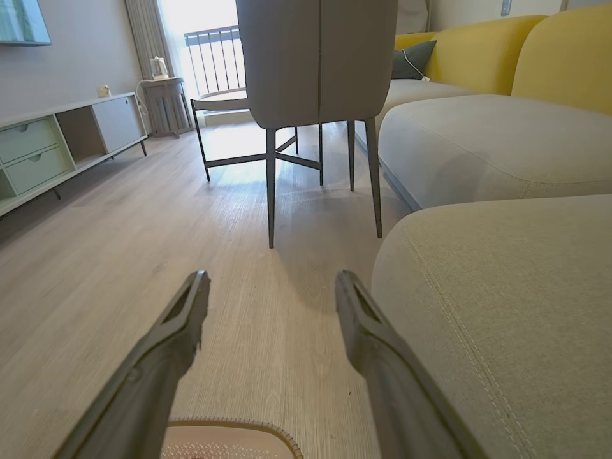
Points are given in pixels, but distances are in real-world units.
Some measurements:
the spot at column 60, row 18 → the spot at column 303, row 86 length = 260.8 centimeters
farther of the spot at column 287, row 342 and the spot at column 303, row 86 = The spot at column 303, row 86
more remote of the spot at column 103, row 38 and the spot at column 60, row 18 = The spot at column 103, row 38
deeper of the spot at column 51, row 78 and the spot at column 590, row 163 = The spot at column 51, row 78
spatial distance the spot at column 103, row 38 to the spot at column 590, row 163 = 357.4 centimeters
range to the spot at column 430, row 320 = 36.7 centimeters
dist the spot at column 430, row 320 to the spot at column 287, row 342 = 46.1 centimeters
